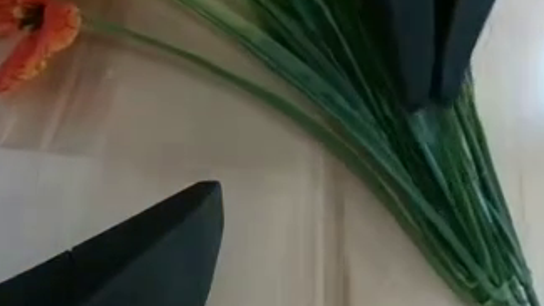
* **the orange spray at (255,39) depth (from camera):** 143 mm
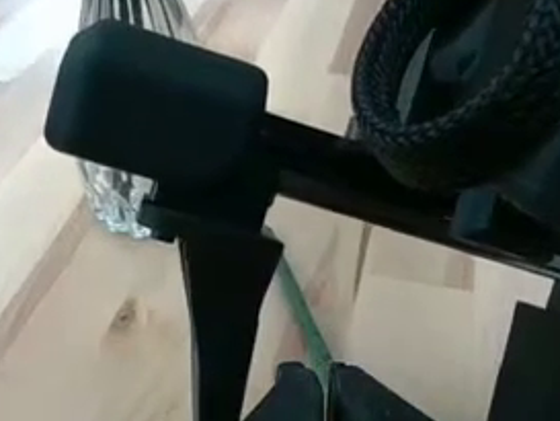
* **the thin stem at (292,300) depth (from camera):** 257 mm
